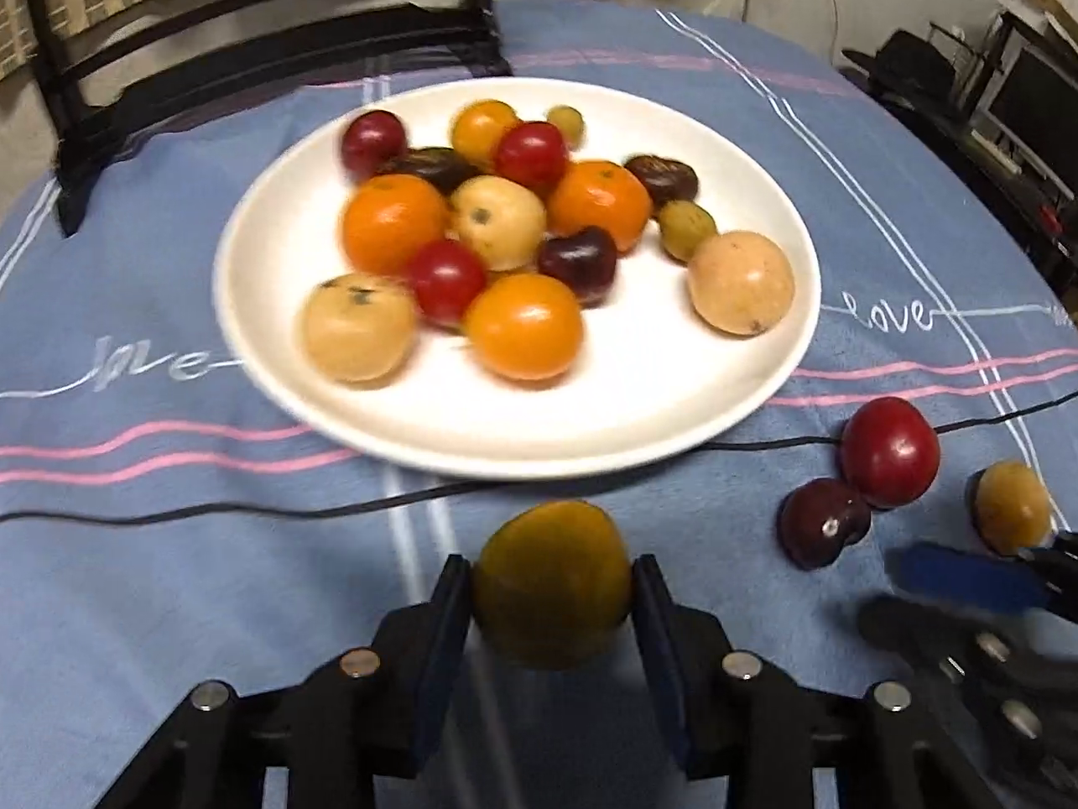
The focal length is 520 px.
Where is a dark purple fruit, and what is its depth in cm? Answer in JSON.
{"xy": [823, 524], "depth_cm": 14.9}
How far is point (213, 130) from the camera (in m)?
0.272
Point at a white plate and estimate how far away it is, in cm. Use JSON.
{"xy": [632, 414], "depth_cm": 17.5}
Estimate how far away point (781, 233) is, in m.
0.205
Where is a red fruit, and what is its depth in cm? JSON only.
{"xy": [889, 453], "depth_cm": 15.3}
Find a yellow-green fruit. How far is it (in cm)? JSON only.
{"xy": [553, 594], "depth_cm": 10.6}
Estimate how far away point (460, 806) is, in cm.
11.7
